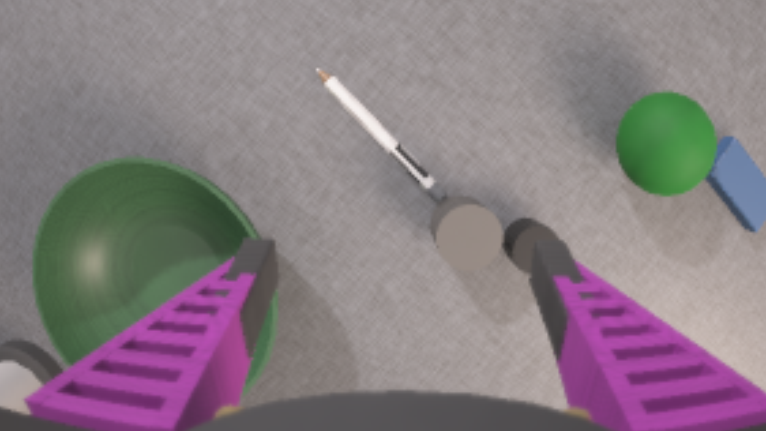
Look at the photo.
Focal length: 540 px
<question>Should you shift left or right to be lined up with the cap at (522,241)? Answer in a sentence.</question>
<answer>Horizontally, the cap at (522,241) is offset from the gripper to the right.</answer>
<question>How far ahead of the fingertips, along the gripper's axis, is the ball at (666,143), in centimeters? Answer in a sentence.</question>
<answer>Along the gripper's pointing direction, the ball at (666,143) lies ahead of the fingertips by 17.3 centimeters.</answer>
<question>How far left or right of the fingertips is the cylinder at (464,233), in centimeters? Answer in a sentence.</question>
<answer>The off-center distance of the cylinder at (464,233) from the gripper centerline is 3.4 centimeters right.</answer>
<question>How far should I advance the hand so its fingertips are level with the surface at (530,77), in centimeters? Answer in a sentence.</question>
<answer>The forward offset of the surface at (530,77) from the gripper's fingertips along the gripper's pointing direction is 24.1 centimeters.</answer>
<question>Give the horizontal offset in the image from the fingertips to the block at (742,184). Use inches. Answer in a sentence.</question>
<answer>For the fingers to line up with the block at (742,184), the hand should shift 9.6 inches right.</answer>
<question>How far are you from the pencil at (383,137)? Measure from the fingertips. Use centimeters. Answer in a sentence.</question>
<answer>The gap between the jaw tips and the pencil at (383,137) is about 22.3 centimeters.</answer>
